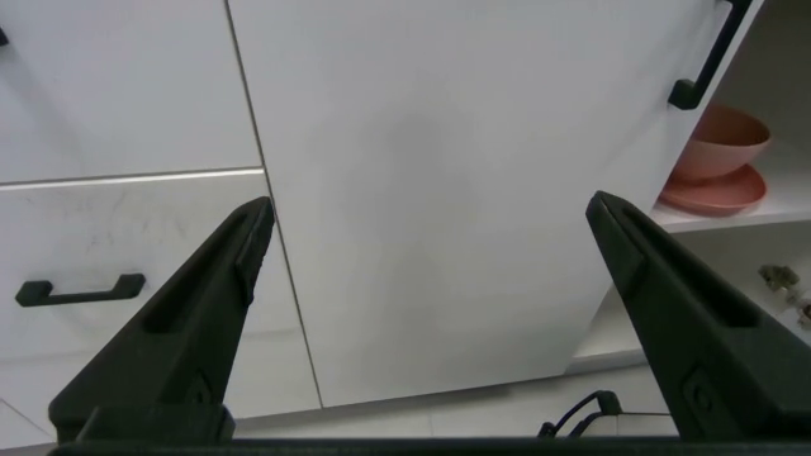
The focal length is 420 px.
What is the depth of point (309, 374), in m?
0.54
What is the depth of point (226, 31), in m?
0.26
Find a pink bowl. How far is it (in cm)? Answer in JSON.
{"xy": [744, 132], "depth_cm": 54.5}
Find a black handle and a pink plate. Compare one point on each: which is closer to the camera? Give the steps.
Black handle: at (688, 93), depth ≈ 33.4 cm
Pink plate: at (719, 196), depth ≈ 50.7 cm
Comparison: 33.4 < 50.7
Closer: black handle
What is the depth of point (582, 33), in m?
0.30
